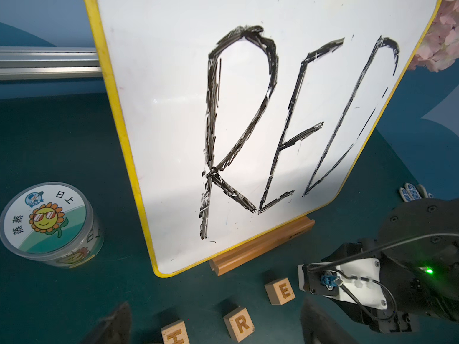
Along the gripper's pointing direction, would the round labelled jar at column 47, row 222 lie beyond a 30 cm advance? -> No.
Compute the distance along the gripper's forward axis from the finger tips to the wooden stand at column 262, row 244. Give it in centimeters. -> 16.9
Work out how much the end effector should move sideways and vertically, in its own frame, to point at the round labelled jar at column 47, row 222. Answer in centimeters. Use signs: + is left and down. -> [17.9, 3.6]
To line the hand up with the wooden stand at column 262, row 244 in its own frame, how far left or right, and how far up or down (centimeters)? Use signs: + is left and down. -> [-7.3, 11.3]
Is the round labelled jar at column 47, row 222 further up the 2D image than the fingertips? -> Yes.
